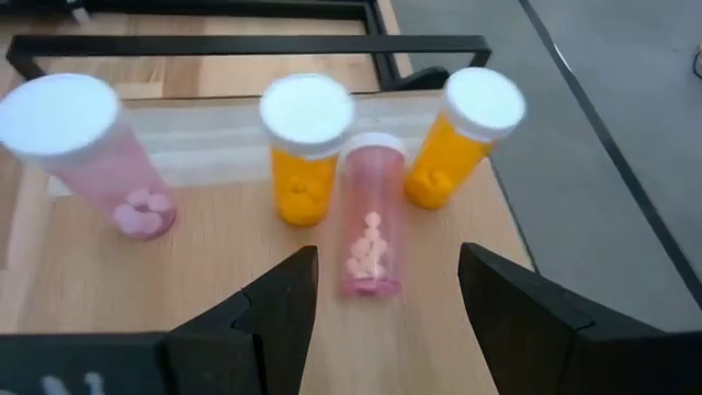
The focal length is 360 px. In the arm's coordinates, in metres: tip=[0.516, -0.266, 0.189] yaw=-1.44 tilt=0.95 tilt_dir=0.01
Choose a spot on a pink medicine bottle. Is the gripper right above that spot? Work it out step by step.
Pink medicine bottle: pixel (64, 130)
Going straight down, the gripper lands at: (372, 286)
Error right in the image ≈ -0.086 m
Error up in the image ≈ 0.014 m
Image right, in the arm's axes = (cos(yaw), sin(yaw)) = (cos(-1.44), sin(-1.44)) = (0.130, -0.991)
Image up, in the arm's axes = (-sin(yaw), cos(yaw)) = (0.991, 0.130)
Move = error right × image right + error up × image up = -0.086 × (0.130, -0.991) + 0.014 × (0.991, 0.130) = (0.003, 0.087) m
Goal = tip + move = (0.516, -0.266) + (0.003, 0.087) = (0.519, -0.179) m
Length of the move = √(0.003² + 0.087²) = 0.087 m
Lined up (within 0.02 m)? 0.087 ≥ 0.02, so no
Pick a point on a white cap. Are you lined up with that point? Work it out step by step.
White cap: pixel (305, 100)
Going straight down, the gripper lands at: (372, 286)
Error right in the image ≈ -0.029 m
Error up in the image ≈ 0.029 m
Image right, in the arm's axes = (cos(yaw), sin(yaw)) = (cos(-1.44), sin(-1.44)) = (0.130, -0.991)
Image up, in the arm's axes = (-sin(yaw), cos(yaw)) = (0.991, 0.130)
Move = error right × image right + error up × image up = -0.029 × (0.130, -0.991) + 0.029 × (0.991, 0.130) = (0.025, 0.033) m
Goal = tip + move = (0.516, -0.266) + (0.025, 0.033) = (0.541, -0.233) m
Length of the move = √(0.025² + 0.033²) = 0.041 m
Lined up (within 0.02 m)? 0.041 ≥ 0.02, so no
